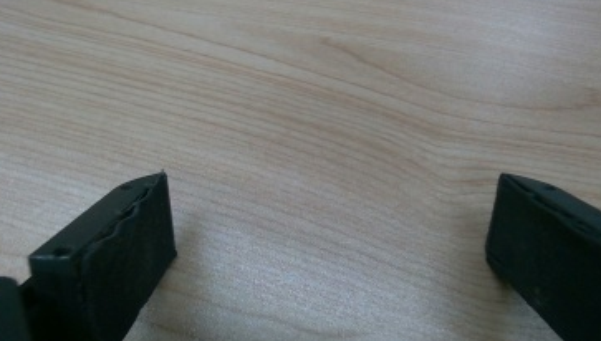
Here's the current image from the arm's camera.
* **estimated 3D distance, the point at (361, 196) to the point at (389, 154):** 1.7 centimeters
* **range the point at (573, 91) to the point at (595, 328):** 9.6 centimeters
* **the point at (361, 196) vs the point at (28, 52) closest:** the point at (361, 196)
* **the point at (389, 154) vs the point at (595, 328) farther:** the point at (389, 154)
